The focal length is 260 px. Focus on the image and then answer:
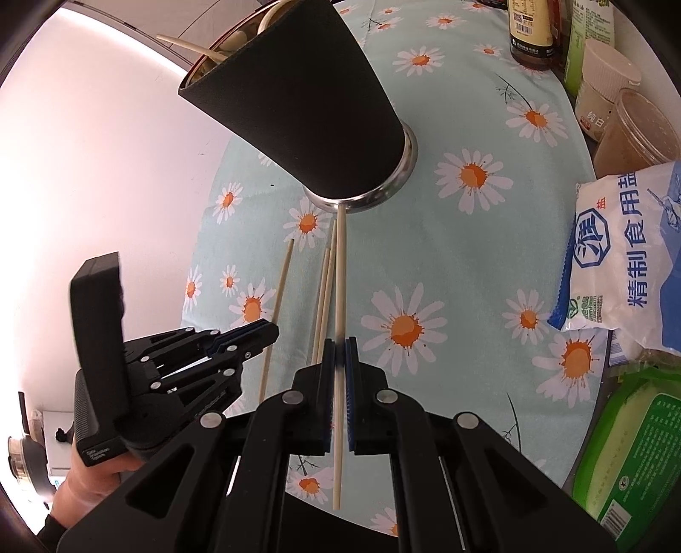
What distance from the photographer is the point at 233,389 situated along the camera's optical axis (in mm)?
136

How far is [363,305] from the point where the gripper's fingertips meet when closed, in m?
0.08

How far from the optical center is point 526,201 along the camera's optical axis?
0.500 ft

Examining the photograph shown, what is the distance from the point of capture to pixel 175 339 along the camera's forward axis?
0.600ft

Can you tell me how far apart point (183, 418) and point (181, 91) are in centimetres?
17.5

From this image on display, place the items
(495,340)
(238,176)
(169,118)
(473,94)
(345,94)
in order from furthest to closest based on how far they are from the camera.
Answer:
(169,118), (238,176), (473,94), (495,340), (345,94)

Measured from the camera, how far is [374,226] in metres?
0.21

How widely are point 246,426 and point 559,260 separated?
0.21 metres

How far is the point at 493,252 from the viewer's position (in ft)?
0.53

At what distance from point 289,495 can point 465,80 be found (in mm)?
471

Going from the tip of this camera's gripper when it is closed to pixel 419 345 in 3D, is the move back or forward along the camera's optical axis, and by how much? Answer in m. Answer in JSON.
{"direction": "forward", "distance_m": 0.049}

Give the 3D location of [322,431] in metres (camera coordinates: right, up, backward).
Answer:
(-0.004, -0.043, -0.067)

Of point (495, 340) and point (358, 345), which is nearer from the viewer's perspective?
point (495, 340)

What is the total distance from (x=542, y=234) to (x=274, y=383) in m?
0.26

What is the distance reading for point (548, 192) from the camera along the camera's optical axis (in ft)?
0.47

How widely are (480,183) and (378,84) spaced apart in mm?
107

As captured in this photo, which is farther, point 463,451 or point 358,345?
point 358,345

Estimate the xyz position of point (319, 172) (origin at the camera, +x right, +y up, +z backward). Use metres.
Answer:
(-0.013, 0.081, -0.181)

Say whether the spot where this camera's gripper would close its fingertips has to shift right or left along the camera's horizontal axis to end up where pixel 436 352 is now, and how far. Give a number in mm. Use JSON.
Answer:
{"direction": "right", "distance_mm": 69}

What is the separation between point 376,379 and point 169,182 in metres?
1.56

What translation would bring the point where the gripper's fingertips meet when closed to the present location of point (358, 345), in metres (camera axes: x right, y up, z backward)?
(0.015, -0.013, -0.070)

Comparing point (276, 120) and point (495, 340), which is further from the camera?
point (495, 340)

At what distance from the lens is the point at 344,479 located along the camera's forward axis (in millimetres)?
180

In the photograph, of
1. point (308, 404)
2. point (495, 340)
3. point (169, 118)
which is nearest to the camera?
point (308, 404)

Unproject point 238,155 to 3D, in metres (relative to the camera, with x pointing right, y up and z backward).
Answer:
(-0.144, 0.184, -0.329)

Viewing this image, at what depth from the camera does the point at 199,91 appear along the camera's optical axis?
0.09 metres

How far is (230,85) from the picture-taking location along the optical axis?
3.63 inches
